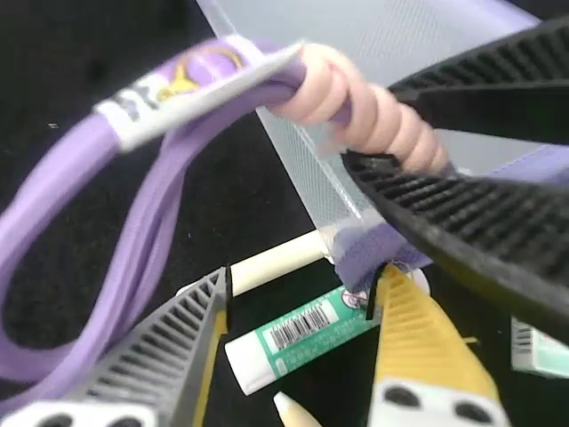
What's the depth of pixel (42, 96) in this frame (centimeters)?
25.0 centimeters

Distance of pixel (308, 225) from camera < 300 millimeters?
yes

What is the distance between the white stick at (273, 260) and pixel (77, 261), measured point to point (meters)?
0.099 meters

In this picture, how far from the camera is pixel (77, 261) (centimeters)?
20.2 centimeters

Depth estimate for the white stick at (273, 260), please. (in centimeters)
19.0 centimeters

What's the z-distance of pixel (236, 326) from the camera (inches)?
7.5 inches

